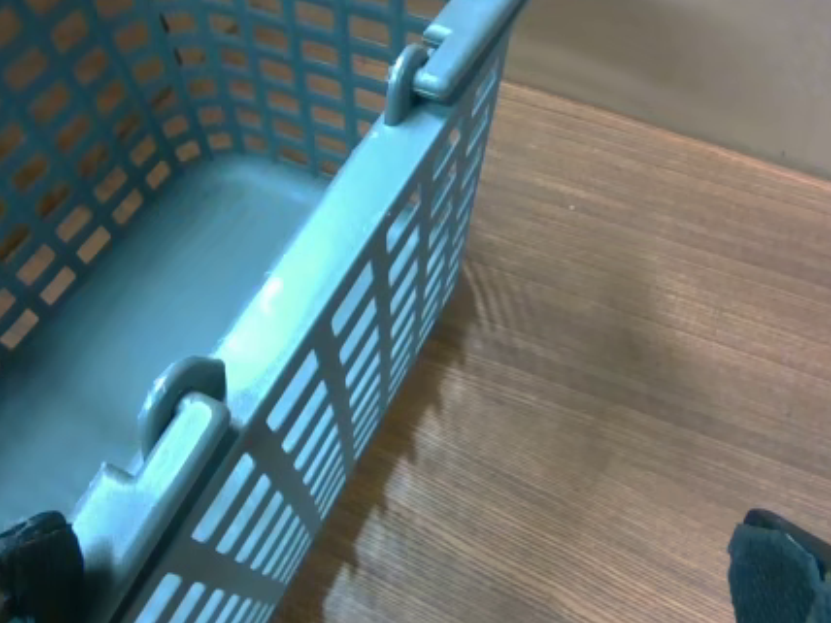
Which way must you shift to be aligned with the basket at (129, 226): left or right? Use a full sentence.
Measured against the claw, the basket lies left.
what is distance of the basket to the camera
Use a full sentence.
The camera sees the basket at a depth of 46.1 centimeters.
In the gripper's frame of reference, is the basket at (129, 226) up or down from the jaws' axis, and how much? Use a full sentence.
The up/down move of the end effector in its own frame that lines it up with the basket at (129, 226) is 6.5 centimeters down.
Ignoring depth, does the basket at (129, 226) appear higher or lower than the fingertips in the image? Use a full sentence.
In the image, the basket at (129, 226) appears higher than the fingertips.
